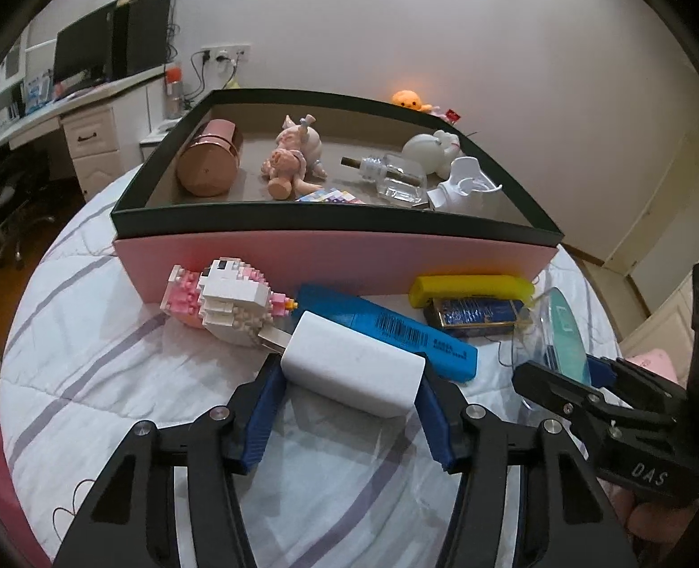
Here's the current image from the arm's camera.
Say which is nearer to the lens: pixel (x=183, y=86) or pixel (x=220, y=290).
pixel (x=220, y=290)
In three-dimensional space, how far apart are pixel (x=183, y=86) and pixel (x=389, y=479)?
approx. 151.5 cm
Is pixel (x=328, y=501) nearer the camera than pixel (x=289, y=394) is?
yes
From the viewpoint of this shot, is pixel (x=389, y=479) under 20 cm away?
yes
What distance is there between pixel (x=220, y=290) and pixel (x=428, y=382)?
approx. 8.2 cm
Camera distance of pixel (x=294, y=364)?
approx. 9.3 cm
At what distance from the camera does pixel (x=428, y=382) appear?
approx. 9.1 cm
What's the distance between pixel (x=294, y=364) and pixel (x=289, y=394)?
approx. 2.6 cm
